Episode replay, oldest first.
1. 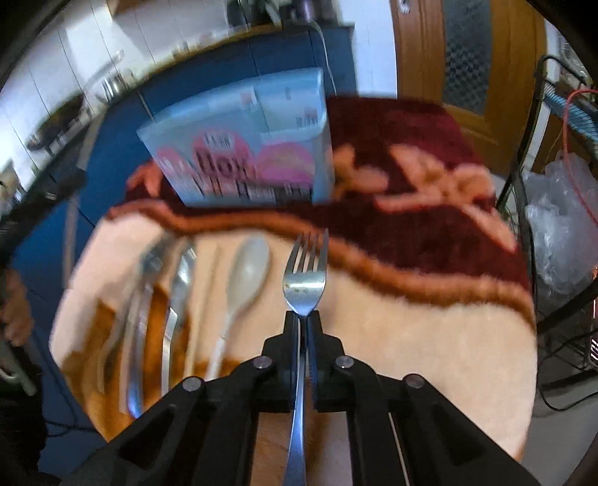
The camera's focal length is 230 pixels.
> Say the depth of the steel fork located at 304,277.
approximately 12.4 centimeters
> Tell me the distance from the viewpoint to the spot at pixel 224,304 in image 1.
approximately 16.2 centimeters
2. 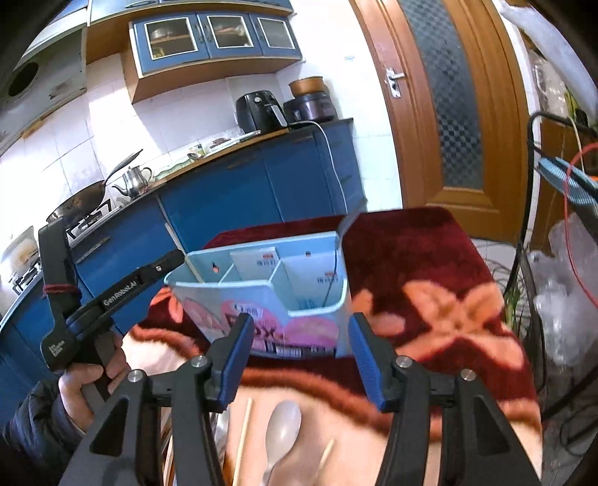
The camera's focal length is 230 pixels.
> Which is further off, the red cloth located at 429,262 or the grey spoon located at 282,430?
the red cloth
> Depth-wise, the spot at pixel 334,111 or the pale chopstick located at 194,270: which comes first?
the pale chopstick located at 194,270
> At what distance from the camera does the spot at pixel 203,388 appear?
approximately 6.4 centimeters
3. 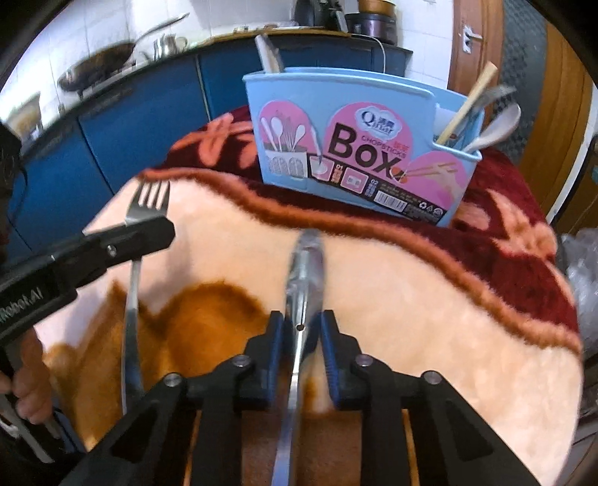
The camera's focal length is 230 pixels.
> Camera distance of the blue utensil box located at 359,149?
approximately 14.5 centimeters
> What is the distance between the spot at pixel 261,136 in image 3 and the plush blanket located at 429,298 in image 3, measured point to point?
approximately 17.9 centimeters
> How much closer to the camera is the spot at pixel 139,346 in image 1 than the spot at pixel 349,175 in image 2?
123.2 centimeters
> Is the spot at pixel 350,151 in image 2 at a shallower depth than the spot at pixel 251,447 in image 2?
no
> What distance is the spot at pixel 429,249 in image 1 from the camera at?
approximately 15.1 centimeters
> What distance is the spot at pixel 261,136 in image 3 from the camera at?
approximately 17.4 centimeters
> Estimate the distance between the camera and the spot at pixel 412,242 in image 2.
approximately 32.6 centimeters
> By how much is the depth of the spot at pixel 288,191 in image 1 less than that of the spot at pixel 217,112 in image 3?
38.1 centimeters
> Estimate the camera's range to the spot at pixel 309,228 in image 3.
approximately 16.7 centimeters
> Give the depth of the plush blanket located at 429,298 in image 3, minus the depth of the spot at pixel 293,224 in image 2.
-36.8 centimeters
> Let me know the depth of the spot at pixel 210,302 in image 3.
approximately 13.5 centimeters
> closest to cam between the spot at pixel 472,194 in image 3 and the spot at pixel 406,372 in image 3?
the spot at pixel 406,372 in image 3
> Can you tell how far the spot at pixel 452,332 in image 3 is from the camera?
approximately 11.1 centimeters
